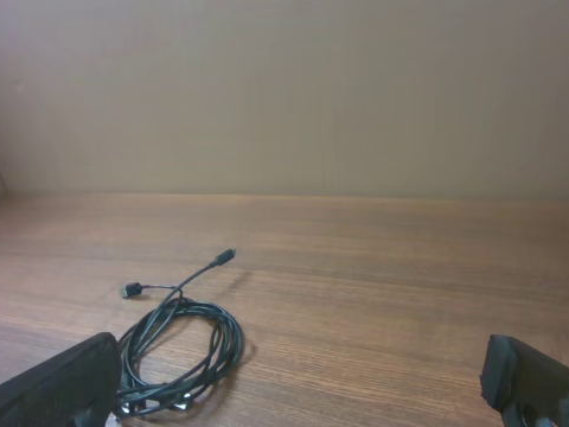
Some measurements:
In the depth comparison of the spot at (x=336, y=307) and the spot at (x=212, y=166), the closer one is the spot at (x=336, y=307).
Behind the spot at (x=159, y=393), at a greater camera distance, sits the spot at (x=485, y=307), by 5 centimeters.
Taking depth into account, the spot at (x=212, y=166) and the spot at (x=174, y=288) are 35 centimeters apart.
The estimated depth of the spot at (x=174, y=288) from the camera is 44 centimeters.
The spot at (x=336, y=307) and the spot at (x=130, y=174) are 59 centimeters apart.
Of the two, the spot at (x=130, y=174) and the spot at (x=272, y=256), the one nearest the camera is the spot at (x=272, y=256).
